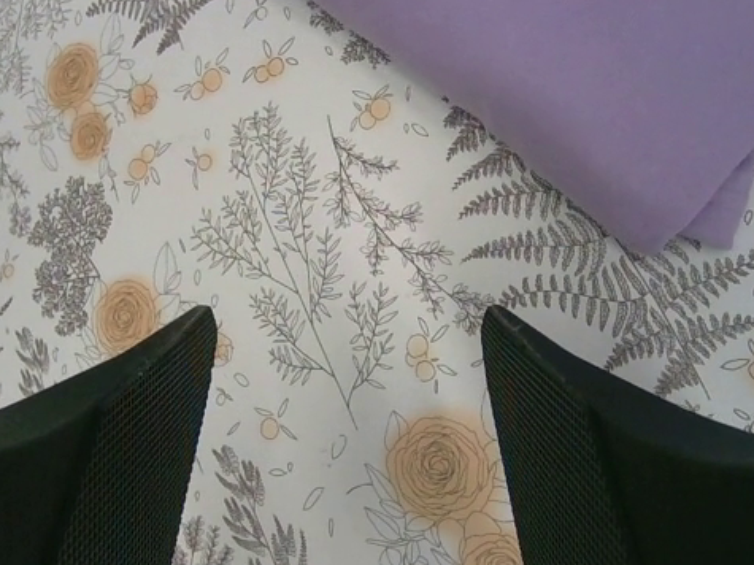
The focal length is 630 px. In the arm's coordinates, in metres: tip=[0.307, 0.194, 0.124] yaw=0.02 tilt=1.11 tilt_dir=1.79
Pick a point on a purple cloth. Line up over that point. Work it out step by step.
Purple cloth: at (629, 10)
Going straight down, the gripper lands at: (451, 339)
Gap right in the picture ≈ 0.074 m
Gap up in the picture ≈ 0.110 m
Picture right, in the arm's axes = (cos(yaw), sin(yaw)) = (cos(0.02), sin(0.02)) = (1.000, 0.020)
Picture up, in the arm's axes = (-sin(yaw), cos(yaw)) = (-0.020, 1.000)
Move = gap right * picture right + gap up * picture up = 0.074 * (1.000, 0.020) + 0.110 * (-0.020, 1.000) = (0.072, 0.111) m
Target = tip + move = (0.307, 0.194) + (0.072, 0.111) = (0.379, 0.305) m
Distance to move = sqrt(0.072^2 + 0.111^2) = 0.132 m
Already lined up (within 0.02 m)? 0.132 >= 0.02, so no
